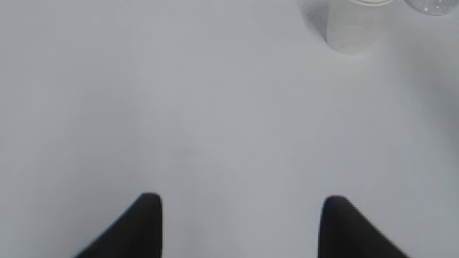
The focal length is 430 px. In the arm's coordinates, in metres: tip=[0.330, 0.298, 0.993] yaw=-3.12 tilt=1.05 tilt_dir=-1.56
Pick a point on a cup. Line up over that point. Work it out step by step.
Cup: at (360, 4)
Where the gripper would land: below the picture
Offset right in the picture ≈ 0.118 m
Offset up in the picture ≈ 0.290 m
Picture right, in the arm's axes = (cos(yaw), sin(yaw)) = (cos(-3.12), sin(-3.12)) = (-1.000, -0.022)
Picture up, in the arm's axes = (-sin(yaw), cos(yaw)) = (0.022, -1.000)
Move = offset right × picture right + offset up × picture up = 0.118 × (-1.000, -0.022) + 0.290 × (0.022, -1.000) = (-0.112, -0.293) m
Goal = tip + move = (0.330, 0.298) + (-0.112, -0.293) = (0.218, 0.005) m
Length of the move = √((-0.112)² + (-0.293)²) = 0.314 m
Lined up to begin with (within 0.02 m)? 0.314 ≥ 0.02, so no
